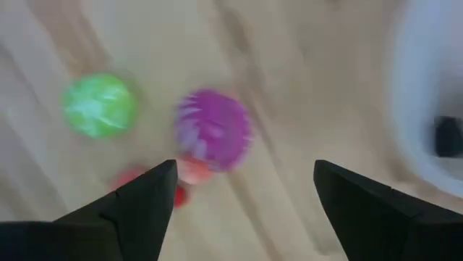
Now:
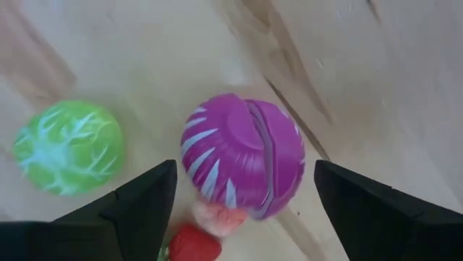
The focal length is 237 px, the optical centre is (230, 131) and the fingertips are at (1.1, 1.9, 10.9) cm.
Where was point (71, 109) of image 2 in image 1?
[105, 81]
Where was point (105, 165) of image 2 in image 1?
[122, 122]
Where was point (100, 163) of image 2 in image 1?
[119, 120]
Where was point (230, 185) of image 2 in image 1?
[203, 146]
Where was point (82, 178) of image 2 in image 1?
[106, 127]
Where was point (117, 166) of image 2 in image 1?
[130, 124]
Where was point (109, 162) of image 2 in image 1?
[125, 120]
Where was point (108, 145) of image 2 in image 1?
[125, 109]
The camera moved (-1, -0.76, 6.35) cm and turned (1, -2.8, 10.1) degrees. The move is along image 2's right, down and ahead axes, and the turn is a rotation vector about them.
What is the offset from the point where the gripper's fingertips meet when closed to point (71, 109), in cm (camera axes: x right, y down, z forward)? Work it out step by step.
Same point in image 1: (105, 81)
Lens distortion: small
With the camera's turn undone = (105, 81) rotated by (-1, 2.8, -10.1) degrees = (113, 108)
Shift in x = 113 - 71 = 42 px
Pixels from centre = 113 - 230 = -117 px
Depth = (focal length * move right - pixels from centre * move ahead) / shift = (237 * (-1) - (-117) * 6.35) / 42 = (-237 - (-742.95)) / 42 = 505.95 / 42 = 12.0 cm
Right of the camera ~ -8.2 cm
Down from the camera ~ -1.1 cm
From the fingertips = (right, down, depth) - fingertips = (-8.2, -1.1, 12.0) - (1.1, 1.9, 10.9) = (-9.3, -3.0, 1.1) cm
Between the fingers? no
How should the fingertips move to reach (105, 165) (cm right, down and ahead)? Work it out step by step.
Same point in image 1: (122, 122)
Lens distortion: small
With the camera's turn undone = (122, 122) rotated by (-1, 2.8, -10.1) degrees = (136, 144)
Shift in x = 136 - 105 = 31 px
Pixels from centre = 136 - 230 = -94 px
Depth = (focal length * move right - pixels from centre * move ahead) / shift = (237 * (-1) - (-94) * 6.35) / 31 = (-237 - (-596.9)) / 31 = 359.9 / 31 = 11.6 cm
Right of the camera = (x - centre x) * depth / focal length = (105 - 230) * 11.6 / 237 = -6.1 cm
Down from the camera = (y - centre y) * depth / focal length = (165 - 131) * 11.6 / 237 = 1.7 cm
From the fingertips = (right, down, depth) - fingertips = (-6.1, 1.7, 11.6) - (1.1, 1.9, 10.9) = (-7.2, -0.2, 0.7) cm
Between the fingers? no
